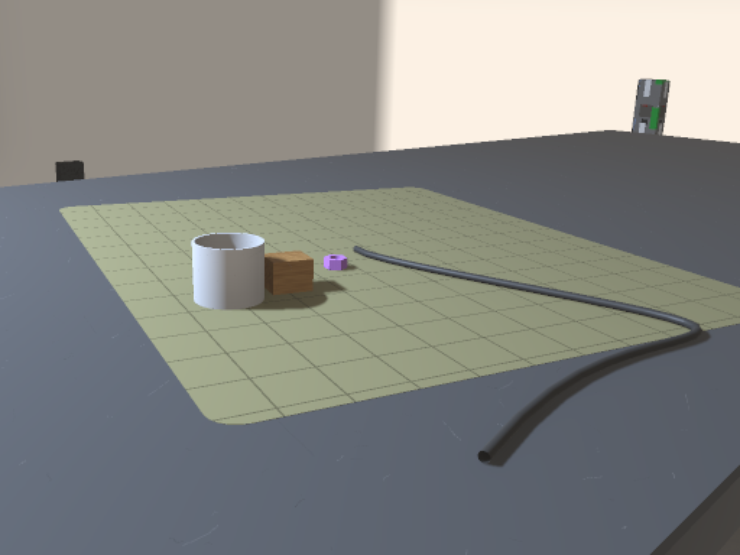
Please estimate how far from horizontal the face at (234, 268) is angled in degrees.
90 deg.

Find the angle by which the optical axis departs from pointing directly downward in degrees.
74 deg.

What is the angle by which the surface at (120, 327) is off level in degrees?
0 deg.

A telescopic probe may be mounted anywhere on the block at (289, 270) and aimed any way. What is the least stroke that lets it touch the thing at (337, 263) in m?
0.03 meters.

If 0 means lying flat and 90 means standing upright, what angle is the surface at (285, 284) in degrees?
90 deg.

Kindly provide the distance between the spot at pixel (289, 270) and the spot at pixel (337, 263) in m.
0.06 meters.

